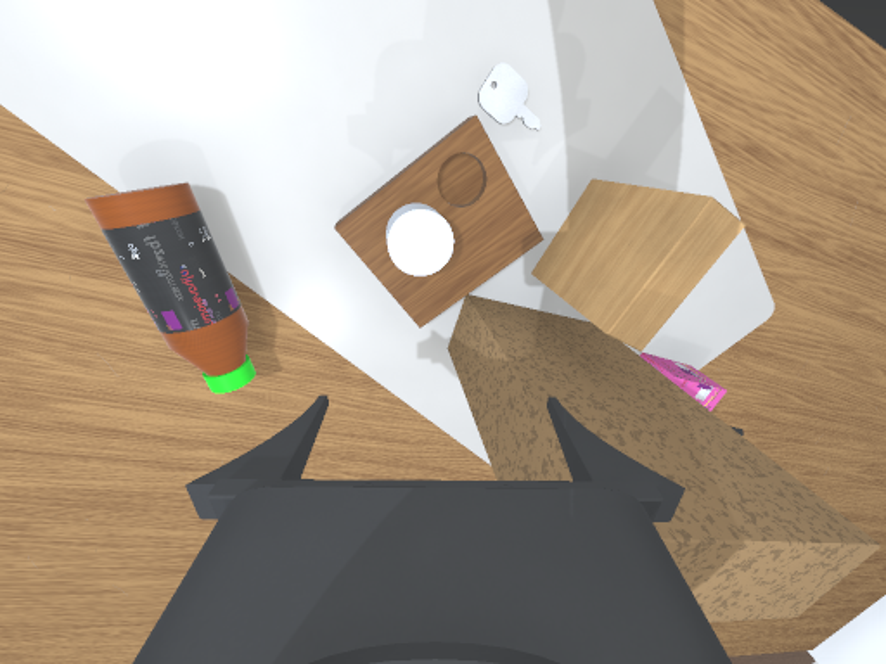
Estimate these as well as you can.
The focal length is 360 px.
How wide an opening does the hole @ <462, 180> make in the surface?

0.032 metres

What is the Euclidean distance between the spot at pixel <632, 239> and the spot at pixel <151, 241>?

0.259 metres

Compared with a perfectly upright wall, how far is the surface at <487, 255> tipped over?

90 degrees

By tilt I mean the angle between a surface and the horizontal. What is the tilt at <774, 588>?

0 degrees

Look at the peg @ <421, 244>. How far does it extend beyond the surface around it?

0.025 metres

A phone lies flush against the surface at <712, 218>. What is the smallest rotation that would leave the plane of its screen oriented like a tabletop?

1 degree

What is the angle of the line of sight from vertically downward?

29 degrees

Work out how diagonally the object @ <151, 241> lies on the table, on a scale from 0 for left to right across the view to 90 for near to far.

83 degrees

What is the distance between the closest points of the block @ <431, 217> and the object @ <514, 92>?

0.009 metres

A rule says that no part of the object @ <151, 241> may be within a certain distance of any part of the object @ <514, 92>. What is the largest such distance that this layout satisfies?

0.177 metres

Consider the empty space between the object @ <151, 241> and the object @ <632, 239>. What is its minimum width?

0.208 metres

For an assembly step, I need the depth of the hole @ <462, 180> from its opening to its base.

0.009 metres

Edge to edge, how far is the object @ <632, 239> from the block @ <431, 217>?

0.017 metres

